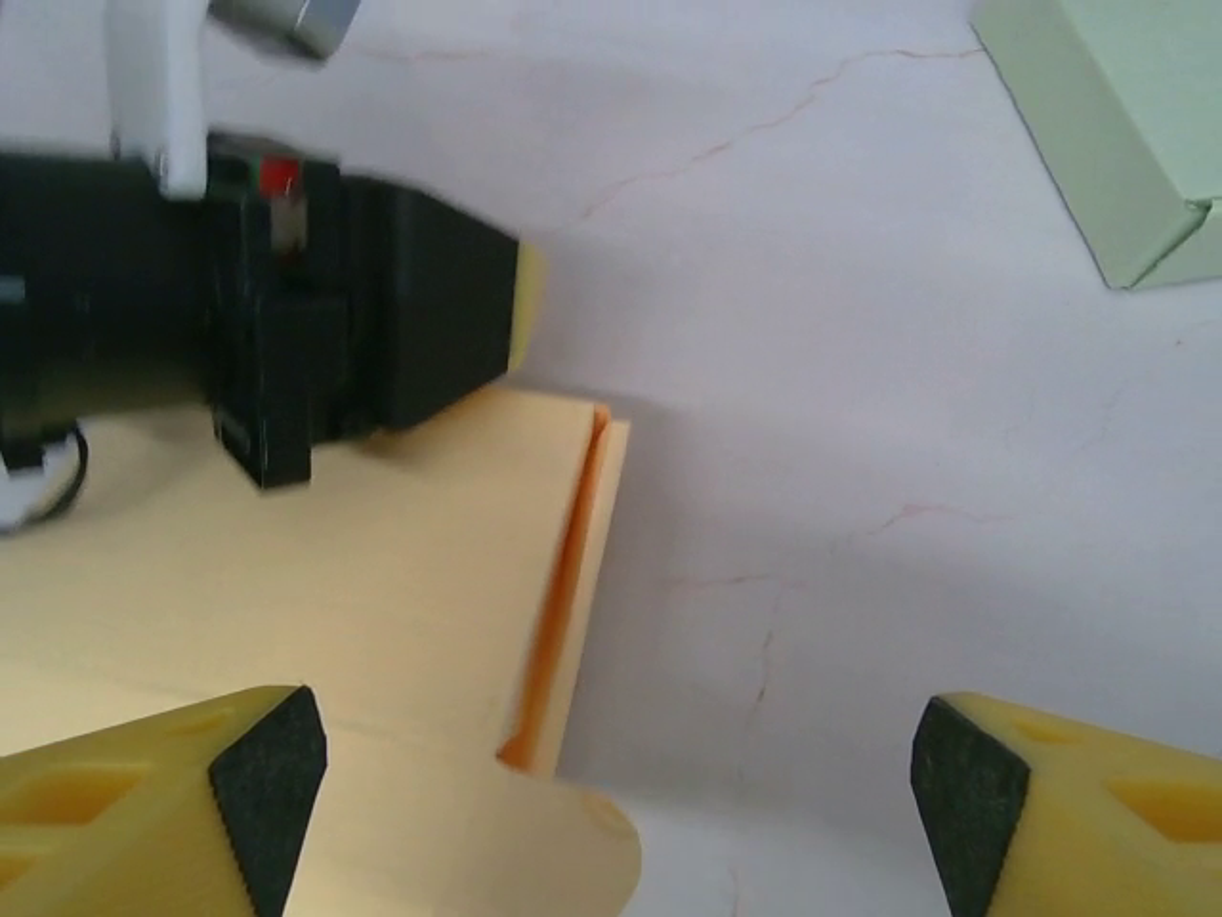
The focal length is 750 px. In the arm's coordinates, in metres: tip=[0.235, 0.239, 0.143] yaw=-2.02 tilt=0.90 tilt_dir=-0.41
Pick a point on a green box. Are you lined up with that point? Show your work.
Green box: at (1114, 81)
Going straight down, the gripper lands at: (640, 771)
Error right in the image ≈ 0.166 m
Error up in the image ≈ 0.215 m
Image right, in the arm's axes = (cos(yaw), sin(yaw)) = (cos(-2.02), sin(-2.02)) = (-0.434, -0.901)
Image up, in the arm's axes = (-sin(yaw), cos(yaw)) = (0.901, -0.434)
Move = error right × image right + error up × image up = 0.166 × (-0.434, -0.901) + 0.215 × (0.901, -0.434) = (0.122, -0.243) m
Goal = tip + move = (0.235, 0.239) + (0.122, -0.243) = (0.357, -0.004) m
Distance to move = √(0.122² + (-0.243)²) = 0.272 m
Lined up (within 0.02 m)? 0.272 ≥ 0.02, so no
